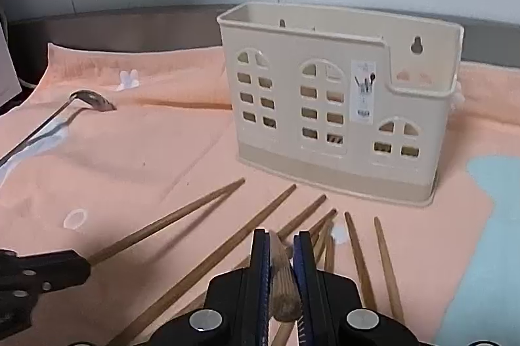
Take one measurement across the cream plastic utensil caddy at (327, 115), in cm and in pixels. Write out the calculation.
Actual size ≈ 15.6 cm
Opposite edges: (318, 186), (343, 8)
Apparent size = √((343 - 318)² + (186 - 8)²) = 180 px
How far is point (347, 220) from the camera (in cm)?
31.8
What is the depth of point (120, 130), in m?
0.451
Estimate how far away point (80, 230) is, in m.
0.323
